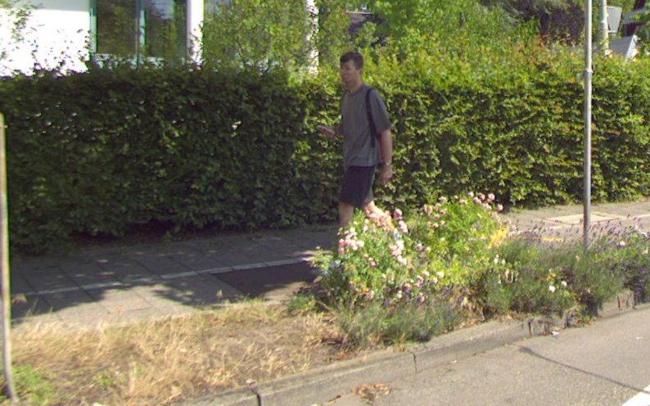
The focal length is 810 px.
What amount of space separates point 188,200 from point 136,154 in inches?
26.1

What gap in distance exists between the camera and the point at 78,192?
803cm

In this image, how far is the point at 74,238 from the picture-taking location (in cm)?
828

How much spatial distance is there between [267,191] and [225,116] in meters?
0.91

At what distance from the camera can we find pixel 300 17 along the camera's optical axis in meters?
15.4

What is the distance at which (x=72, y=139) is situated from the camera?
7937mm

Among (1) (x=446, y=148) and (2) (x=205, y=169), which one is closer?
(2) (x=205, y=169)

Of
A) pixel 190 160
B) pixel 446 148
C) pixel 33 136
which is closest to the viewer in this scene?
pixel 33 136

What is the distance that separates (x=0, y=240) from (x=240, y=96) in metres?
2.45

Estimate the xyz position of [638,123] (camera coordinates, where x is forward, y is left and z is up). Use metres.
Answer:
(10.93, -4.42, 1.04)

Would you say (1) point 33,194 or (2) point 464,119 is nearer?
(1) point 33,194

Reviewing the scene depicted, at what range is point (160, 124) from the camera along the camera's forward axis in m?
7.99

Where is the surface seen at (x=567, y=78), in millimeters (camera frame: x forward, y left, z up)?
(10118, -3139, 1530)

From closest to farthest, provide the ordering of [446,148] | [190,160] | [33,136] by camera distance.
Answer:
[33,136], [190,160], [446,148]

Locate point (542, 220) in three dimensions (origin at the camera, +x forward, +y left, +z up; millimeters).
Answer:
(9145, -2484, -211)

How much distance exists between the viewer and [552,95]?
10.2 m

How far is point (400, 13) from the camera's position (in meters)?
21.0

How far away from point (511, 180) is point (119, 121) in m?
4.87

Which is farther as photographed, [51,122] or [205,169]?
[205,169]

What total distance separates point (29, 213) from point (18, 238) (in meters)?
0.25

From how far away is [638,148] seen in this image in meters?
11.0

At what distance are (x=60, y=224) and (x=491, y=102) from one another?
4913 mm

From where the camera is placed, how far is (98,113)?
785 centimetres
